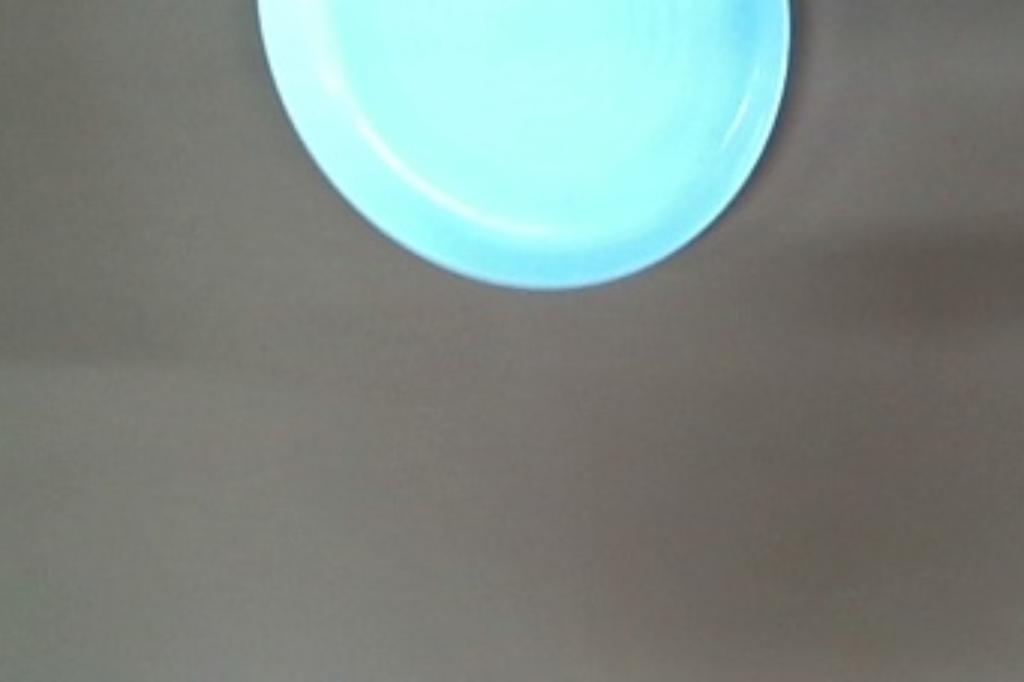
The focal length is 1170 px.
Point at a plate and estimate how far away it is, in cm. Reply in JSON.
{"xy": [530, 7], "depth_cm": 39.5}
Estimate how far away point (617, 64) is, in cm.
39.6
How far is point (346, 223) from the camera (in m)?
0.45
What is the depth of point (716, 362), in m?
0.44
